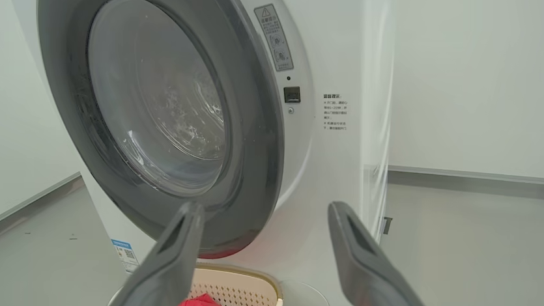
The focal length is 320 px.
Prompt: Between the surface at (x=443, y=30) and the surface at (x=58, y=81), what's closest to the camera?
A) the surface at (x=443, y=30)
B) the surface at (x=58, y=81)
Response: B

Prompt: The surface at (x=376, y=166) and the surface at (x=399, y=194): which is further from the camera?
A) the surface at (x=399, y=194)
B) the surface at (x=376, y=166)
Response: A

Prompt: The surface at (x=433, y=250) or the surface at (x=359, y=191), farther from camera?
A) the surface at (x=359, y=191)
B) the surface at (x=433, y=250)
Response: B

Prompt: Distance between the surface at (x=433, y=250) and the surface at (x=443, y=30) please
A) 158 mm
B) 614 mm
C) 80 mm
D) 312 mm
Response: B

Prompt: The surface at (x=376, y=166) to the surface at (x=399, y=194), how far?
A) 621 mm
B) 401 mm
C) 960 mm
D) 259 mm
Response: A

Prompt: What's the as-the-crow-flies distance from the surface at (x=206, y=276) to the surface at (x=359, y=191)?
A) 237 mm
B) 378 mm
C) 149 mm
Response: B

Prompt: What's the camera depth reading for the surface at (x=206, y=276)?
A) 1368 mm
B) 2877 mm
C) 650 mm
Response: C

